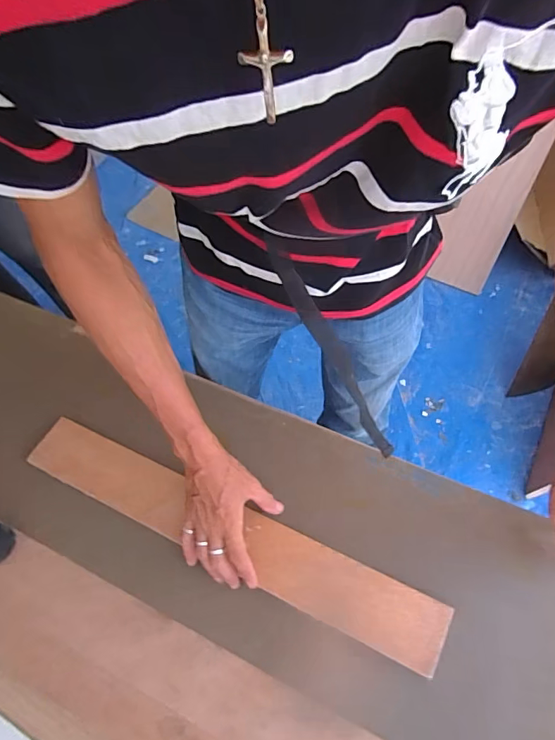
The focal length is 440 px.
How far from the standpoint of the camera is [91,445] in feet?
2.13

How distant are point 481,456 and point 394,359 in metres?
0.77

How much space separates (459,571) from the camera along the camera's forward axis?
1.698ft

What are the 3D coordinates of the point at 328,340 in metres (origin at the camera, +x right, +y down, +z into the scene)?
(0.056, -0.027, 0.479)

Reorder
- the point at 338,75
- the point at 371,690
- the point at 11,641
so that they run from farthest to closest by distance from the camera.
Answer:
the point at 11,641 > the point at 371,690 > the point at 338,75

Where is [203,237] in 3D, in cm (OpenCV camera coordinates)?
(-8.7, -15.3, 56.1)

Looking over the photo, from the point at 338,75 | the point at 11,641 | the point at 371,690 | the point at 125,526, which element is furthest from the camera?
the point at 125,526

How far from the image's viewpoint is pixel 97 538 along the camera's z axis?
2.307 feet

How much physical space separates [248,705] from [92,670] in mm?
193

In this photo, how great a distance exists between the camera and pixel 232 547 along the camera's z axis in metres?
0.51

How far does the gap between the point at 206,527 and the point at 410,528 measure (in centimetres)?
27.0

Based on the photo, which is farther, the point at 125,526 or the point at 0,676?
the point at 125,526

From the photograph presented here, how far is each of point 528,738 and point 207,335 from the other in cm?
63.6

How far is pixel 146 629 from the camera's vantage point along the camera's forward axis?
0.52 metres

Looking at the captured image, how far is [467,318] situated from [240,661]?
133.2cm

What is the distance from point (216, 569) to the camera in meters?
0.52

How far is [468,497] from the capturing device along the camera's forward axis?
1.822 ft

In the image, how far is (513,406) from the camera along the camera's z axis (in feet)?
4.28

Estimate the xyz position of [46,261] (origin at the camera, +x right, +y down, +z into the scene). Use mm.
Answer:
(-202, -91, 419)

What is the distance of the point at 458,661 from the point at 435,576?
0.313 ft

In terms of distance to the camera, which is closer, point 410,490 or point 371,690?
point 371,690

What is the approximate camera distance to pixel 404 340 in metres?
0.63

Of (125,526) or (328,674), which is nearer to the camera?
(328,674)
